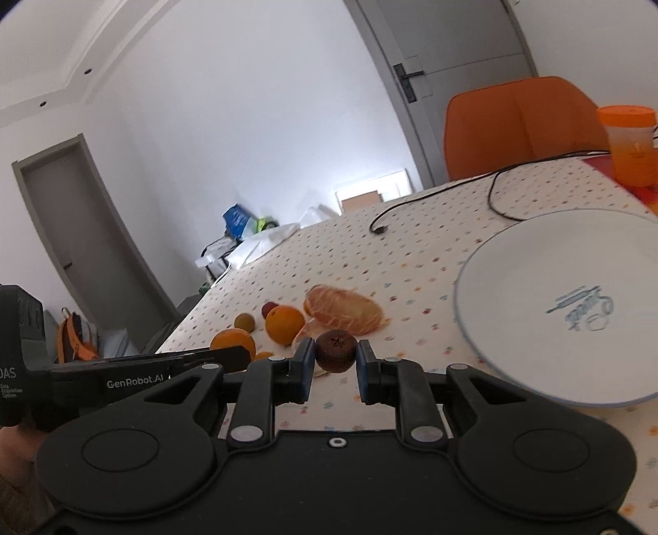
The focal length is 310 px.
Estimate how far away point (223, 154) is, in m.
1.89
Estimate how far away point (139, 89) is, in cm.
169.6
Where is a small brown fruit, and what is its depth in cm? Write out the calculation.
Pixel: (335, 351)
Edge pixels: (334, 373), (336, 329)
Span in the image = √((336 − 334)² + (373 − 329)²) = 44 px
Actual span ≈ 1.9 cm
Distance from the camera = focal length × actual span / span in the image = 310 × 1.9 / 44 = 13.4 cm
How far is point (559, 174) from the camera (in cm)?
37.9
